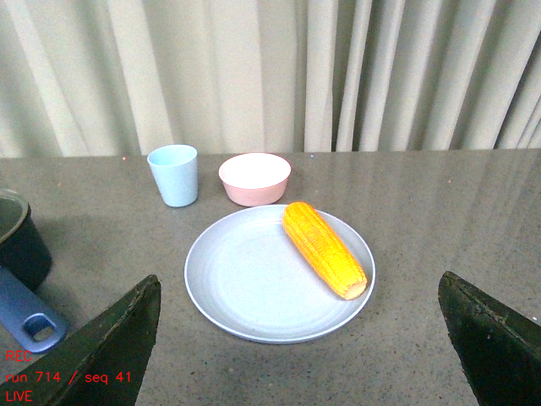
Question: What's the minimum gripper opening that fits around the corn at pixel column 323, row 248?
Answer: I'd put it at 4.7 cm.

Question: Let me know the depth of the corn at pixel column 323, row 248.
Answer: Looks like 39.7 cm.

